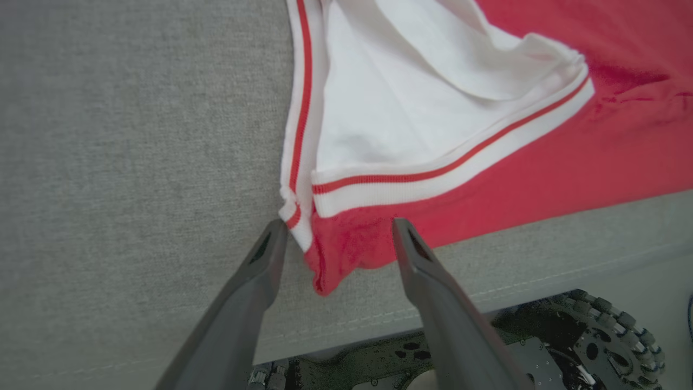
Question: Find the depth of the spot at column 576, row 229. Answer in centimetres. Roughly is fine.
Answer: ~17 cm

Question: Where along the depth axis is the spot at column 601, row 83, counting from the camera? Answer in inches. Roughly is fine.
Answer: ~6 in

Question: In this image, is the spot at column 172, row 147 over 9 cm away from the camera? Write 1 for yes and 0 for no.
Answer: 1

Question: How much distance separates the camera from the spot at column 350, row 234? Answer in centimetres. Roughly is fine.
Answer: ~13 cm

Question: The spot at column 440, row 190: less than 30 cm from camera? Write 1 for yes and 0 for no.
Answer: 1

